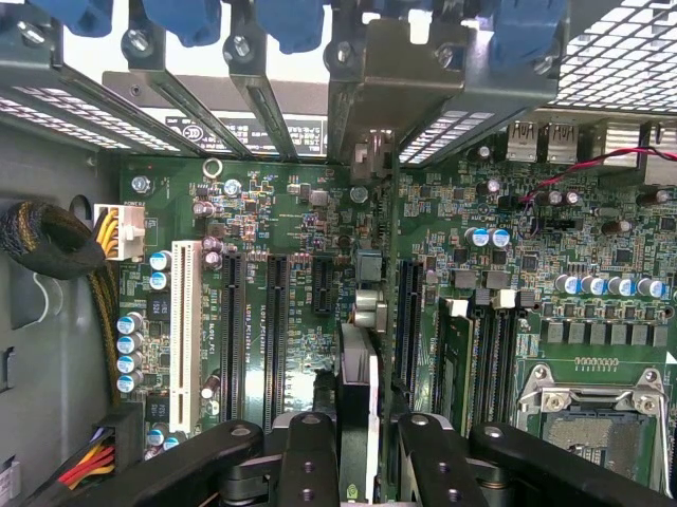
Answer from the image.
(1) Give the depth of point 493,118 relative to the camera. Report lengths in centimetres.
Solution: 10.5 cm
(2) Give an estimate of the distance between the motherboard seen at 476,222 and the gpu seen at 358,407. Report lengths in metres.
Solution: 0.115 m
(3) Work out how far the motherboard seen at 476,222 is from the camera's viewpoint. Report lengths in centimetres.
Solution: 19.6 cm
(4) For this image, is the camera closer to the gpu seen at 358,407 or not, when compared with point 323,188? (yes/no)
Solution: yes
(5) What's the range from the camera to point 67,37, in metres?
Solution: 0.081 m
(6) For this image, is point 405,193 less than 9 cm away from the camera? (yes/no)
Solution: no
